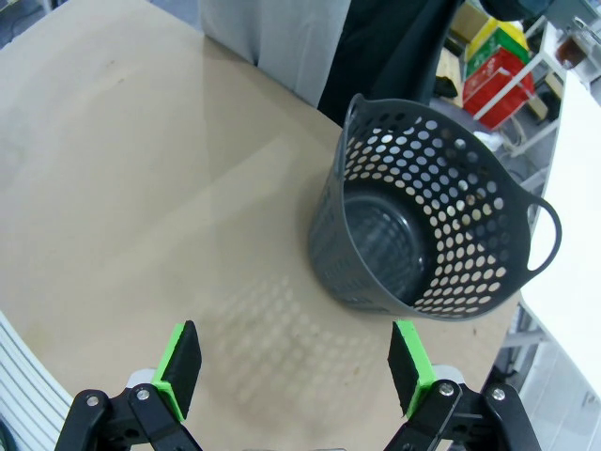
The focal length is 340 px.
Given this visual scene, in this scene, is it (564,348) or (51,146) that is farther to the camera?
(564,348)

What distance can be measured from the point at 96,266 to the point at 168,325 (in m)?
0.133

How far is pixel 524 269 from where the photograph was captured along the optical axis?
0.335 meters

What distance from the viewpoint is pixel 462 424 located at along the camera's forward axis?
0.272 ft

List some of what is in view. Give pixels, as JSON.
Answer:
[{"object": "black mesh basket", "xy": [423, 226]}]

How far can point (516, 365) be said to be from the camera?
1440mm

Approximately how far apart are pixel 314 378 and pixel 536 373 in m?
1.527

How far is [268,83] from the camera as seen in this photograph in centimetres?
56.8

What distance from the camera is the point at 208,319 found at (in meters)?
0.434

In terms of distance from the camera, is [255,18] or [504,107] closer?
[255,18]

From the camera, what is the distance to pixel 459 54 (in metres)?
2.095

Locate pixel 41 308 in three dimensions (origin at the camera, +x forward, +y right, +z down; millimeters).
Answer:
(375, -365, 103)

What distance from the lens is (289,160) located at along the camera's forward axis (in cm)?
53.1

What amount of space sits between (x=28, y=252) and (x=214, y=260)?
0.292 m

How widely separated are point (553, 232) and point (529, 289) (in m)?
0.193

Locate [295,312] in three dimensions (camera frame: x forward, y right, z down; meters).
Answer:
(0.465, -0.007, 0.107)

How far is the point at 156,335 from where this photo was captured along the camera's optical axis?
0.411m
